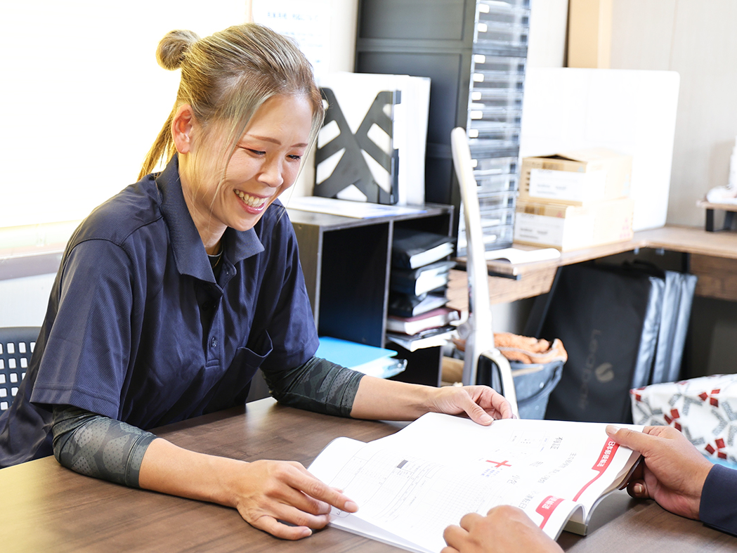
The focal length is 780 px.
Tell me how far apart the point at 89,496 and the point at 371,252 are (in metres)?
1.31

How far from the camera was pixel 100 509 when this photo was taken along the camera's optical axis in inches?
36.5

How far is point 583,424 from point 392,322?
110 centimetres

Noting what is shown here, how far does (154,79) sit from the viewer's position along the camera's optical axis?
1.94 metres

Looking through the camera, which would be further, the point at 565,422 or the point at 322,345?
the point at 322,345

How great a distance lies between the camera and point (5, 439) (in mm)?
1261

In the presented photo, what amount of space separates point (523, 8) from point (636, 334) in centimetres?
134

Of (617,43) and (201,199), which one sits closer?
(201,199)

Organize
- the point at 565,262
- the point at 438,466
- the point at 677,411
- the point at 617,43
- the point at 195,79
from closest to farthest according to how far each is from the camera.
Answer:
the point at 438,466, the point at 195,79, the point at 677,411, the point at 565,262, the point at 617,43

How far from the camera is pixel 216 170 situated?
1212 millimetres

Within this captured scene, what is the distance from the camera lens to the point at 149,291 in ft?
3.83

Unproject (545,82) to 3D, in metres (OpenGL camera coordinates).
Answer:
(0.74, 0.82, -3.26)

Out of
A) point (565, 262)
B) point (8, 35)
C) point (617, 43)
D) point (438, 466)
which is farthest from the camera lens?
point (617, 43)

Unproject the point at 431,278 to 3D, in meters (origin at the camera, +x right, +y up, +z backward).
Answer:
(0.19, -0.01, -2.31)

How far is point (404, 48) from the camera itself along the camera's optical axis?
2.47 metres

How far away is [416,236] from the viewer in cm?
235

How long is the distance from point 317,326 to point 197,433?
44.5 inches

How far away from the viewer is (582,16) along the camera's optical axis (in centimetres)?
348

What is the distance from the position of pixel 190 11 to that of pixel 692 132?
97.0 inches

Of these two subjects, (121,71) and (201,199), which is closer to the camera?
(201,199)

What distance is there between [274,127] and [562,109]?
234 centimetres

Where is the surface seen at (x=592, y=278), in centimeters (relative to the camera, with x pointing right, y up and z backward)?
(92, -1, -318)

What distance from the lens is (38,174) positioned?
5.76 feet
